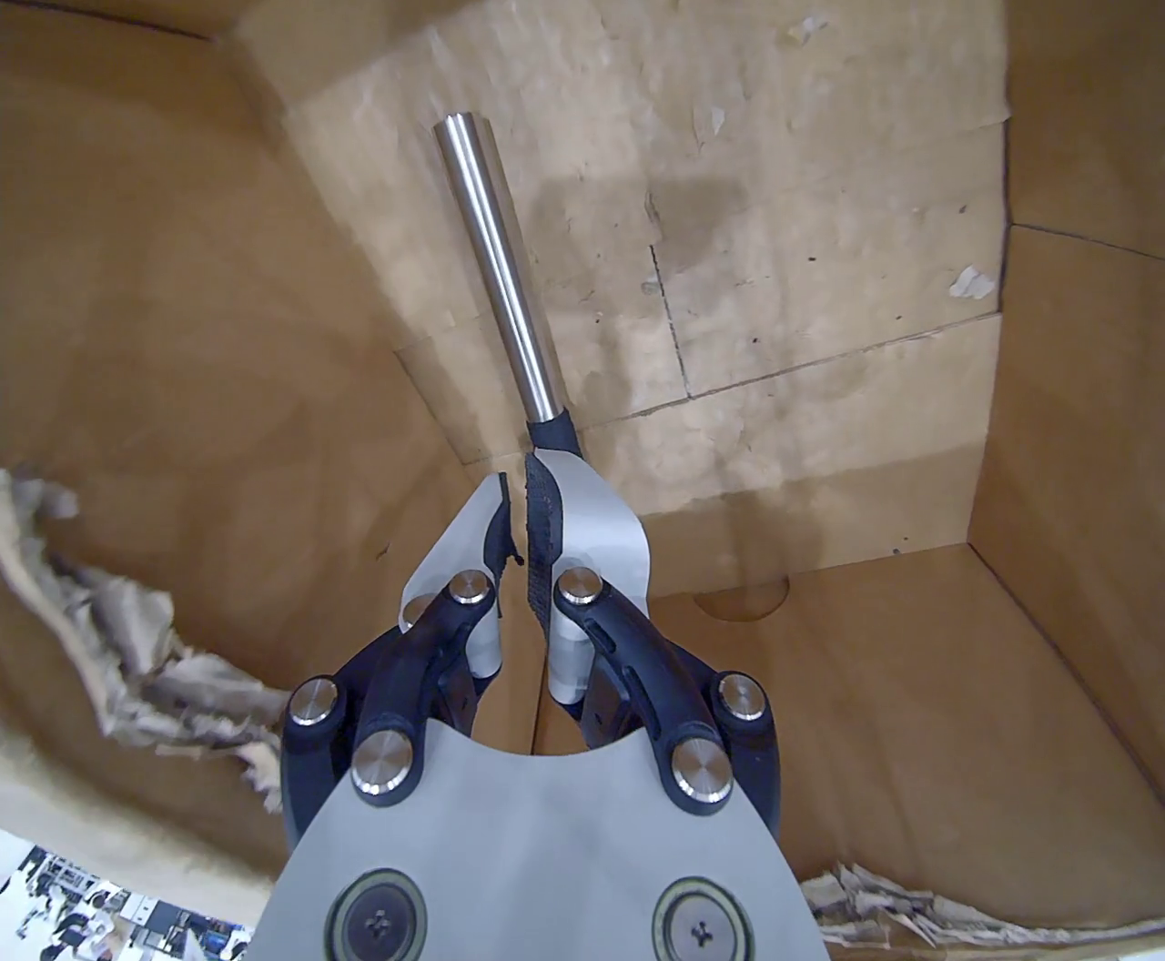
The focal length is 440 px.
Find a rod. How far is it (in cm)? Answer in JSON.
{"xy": [497, 262], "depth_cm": 14.8}
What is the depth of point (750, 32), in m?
0.11
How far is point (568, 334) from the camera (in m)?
0.17
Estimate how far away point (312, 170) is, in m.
0.15
